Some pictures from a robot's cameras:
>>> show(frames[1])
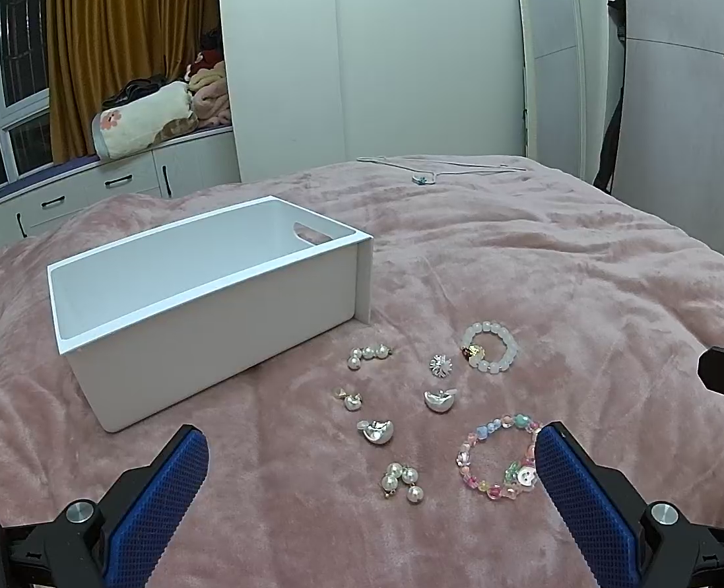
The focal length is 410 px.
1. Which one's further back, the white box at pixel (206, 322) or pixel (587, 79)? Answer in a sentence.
It's pixel (587, 79).
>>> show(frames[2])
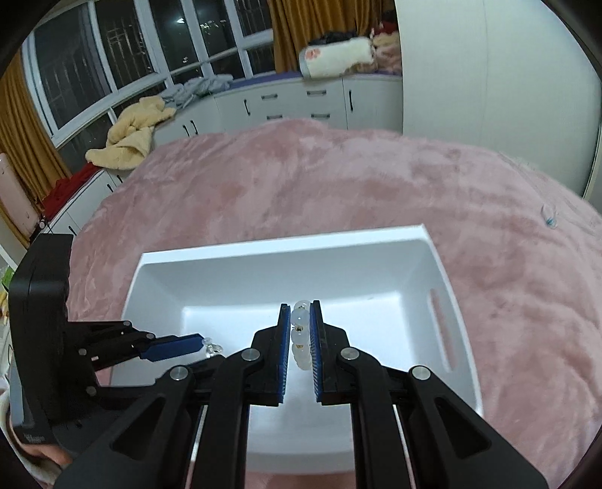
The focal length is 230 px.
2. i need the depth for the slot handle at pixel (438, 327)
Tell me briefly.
7 inches from the camera.
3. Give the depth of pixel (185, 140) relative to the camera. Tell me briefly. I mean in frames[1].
58 inches.
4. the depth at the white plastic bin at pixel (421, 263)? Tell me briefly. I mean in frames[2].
Looks like 8 inches.
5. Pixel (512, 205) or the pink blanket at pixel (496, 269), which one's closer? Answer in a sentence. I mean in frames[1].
I'd say the pink blanket at pixel (496, 269).
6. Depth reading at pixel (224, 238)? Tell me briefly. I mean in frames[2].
13 inches, roughly.
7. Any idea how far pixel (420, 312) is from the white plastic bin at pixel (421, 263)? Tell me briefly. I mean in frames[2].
Around 2 inches.
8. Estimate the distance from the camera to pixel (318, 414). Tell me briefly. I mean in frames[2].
About 7 inches.
